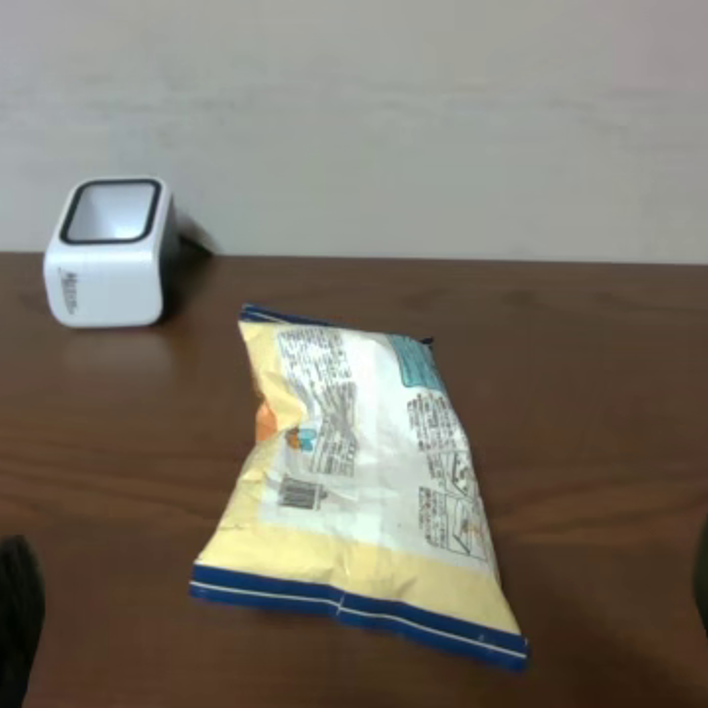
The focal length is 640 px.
Please report the distance between the fingertips and the barcode at <301, 492>. Round it. Say it as you would aloud. -> Eighteen centimetres.
I want to know the distance between the gripper fingertips and the bag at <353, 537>. Round it. Say it as you would aloud. -> Sixteen centimetres.
